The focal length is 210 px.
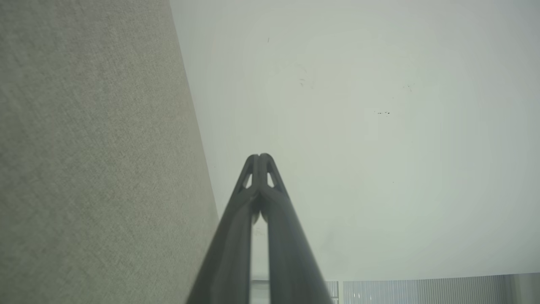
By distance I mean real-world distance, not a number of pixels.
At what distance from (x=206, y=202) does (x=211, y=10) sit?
0.439m

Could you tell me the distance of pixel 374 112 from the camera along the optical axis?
0.638 meters

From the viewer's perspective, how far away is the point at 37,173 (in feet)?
0.390

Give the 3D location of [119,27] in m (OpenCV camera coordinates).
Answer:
(-0.143, -0.112, 0.192)

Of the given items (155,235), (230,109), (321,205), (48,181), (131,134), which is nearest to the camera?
(48,181)

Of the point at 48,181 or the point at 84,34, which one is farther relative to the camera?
the point at 84,34

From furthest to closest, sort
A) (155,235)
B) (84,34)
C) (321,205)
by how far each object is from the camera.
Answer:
(321,205)
(155,235)
(84,34)

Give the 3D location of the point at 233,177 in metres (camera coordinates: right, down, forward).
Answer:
(-0.131, 0.124, 0.767)

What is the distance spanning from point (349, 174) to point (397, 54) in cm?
42.8

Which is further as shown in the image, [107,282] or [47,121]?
[107,282]

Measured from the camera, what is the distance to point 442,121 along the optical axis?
654 mm

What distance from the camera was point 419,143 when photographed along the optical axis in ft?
2.306

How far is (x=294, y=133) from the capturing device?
67.3 centimetres

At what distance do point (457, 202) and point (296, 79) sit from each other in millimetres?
920

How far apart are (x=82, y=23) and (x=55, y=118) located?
7.8 cm

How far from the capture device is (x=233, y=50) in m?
0.528

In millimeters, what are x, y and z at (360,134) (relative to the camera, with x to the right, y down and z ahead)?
(304, -33, 681)

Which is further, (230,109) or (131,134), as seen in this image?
(230,109)

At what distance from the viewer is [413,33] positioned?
0.509 m

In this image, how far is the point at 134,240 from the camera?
0.207 meters

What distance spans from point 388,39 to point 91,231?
2.183 feet

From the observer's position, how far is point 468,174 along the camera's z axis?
78.2 cm

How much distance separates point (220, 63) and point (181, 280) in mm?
484
